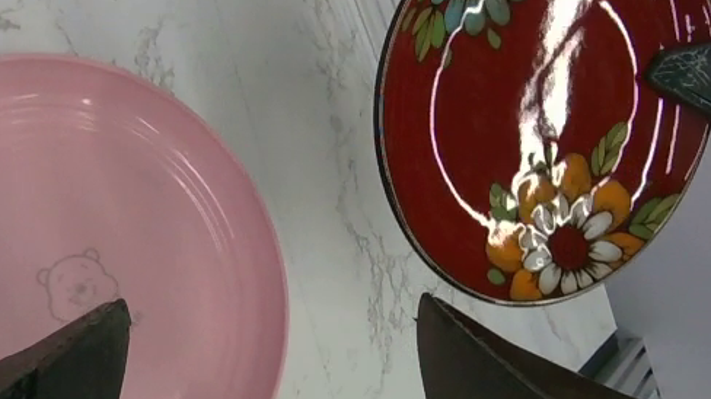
Q: Side offset from my fingertips to the pink plate at (26, 190)? Use a full sentence.
A: Measured left/right from the fingertips, the pink plate at (26, 190) sits 104mm left.
Q: Side offset from my fingertips to the dark red floral plate at (532, 156)? Use a full sentence.
A: Measured left/right from the fingertips, the dark red floral plate at (532, 156) sits 106mm right.
Q: Give me the range from the camera to the dark red floral plate at (532, 156). Use a full sentence.
A: In camera coordinates, the dark red floral plate at (532, 156) has a depth of 231mm.
Q: What distance along the pointing axis separates the jaws from the pink plate at (26, 190)? Use a full sentence.
A: The forward distance from the fingertips along the tool axis to the pink plate at (26, 190) is 91mm.
